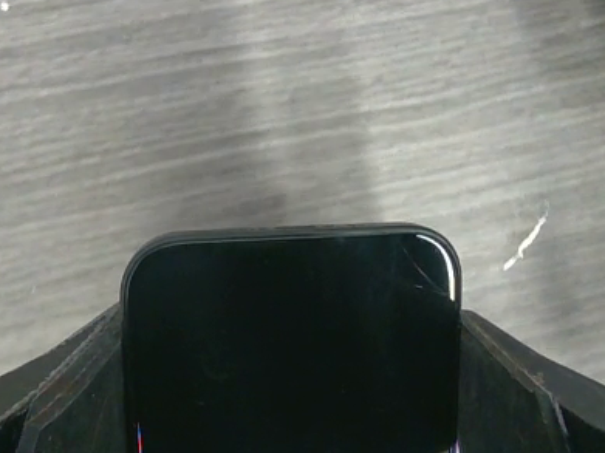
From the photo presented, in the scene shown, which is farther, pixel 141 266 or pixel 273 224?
pixel 273 224

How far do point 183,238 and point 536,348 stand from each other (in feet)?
0.451

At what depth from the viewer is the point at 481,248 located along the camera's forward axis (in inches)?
7.81

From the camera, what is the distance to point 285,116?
187mm

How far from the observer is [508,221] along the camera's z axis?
0.652ft

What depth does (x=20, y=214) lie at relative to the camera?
0.595ft

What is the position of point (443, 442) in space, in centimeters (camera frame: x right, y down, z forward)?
(3.1, 4.7, 13.0)

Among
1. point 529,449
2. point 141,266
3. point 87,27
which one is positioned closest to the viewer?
point 529,449

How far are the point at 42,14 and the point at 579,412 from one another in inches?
6.74

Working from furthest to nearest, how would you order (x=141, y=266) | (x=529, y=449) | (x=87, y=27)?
(x=87, y=27) > (x=141, y=266) > (x=529, y=449)

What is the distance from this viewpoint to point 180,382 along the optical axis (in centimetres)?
12.0

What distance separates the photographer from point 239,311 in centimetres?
12.2

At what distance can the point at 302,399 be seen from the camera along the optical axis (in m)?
0.125

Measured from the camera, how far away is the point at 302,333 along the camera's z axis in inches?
4.91

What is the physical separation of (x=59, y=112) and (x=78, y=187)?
0.023 m

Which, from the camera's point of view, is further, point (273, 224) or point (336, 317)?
point (273, 224)

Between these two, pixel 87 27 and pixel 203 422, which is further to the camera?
pixel 87 27

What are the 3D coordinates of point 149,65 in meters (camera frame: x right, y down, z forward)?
(-0.045, -0.047, 0.182)

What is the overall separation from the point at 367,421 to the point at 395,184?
0.286ft

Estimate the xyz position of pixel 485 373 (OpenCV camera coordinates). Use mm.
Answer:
(35, 28, 114)

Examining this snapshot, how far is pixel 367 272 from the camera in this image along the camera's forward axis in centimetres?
12.8

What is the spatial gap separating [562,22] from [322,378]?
5.63 inches

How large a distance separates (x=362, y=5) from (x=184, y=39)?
55 millimetres
